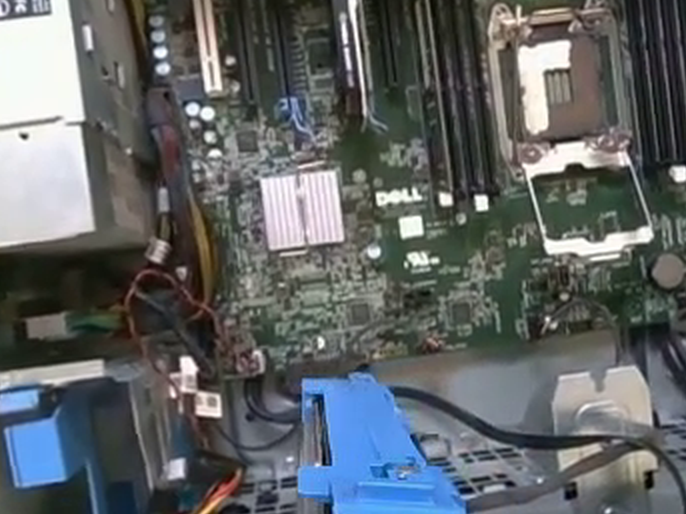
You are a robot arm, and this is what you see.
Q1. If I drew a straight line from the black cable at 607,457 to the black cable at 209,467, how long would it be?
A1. 0.188 metres.

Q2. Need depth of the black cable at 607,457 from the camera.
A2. 0.372 metres.

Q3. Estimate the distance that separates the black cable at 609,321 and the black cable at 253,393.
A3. 0.215 metres.

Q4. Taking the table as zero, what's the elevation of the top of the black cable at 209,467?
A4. 0.161 metres.

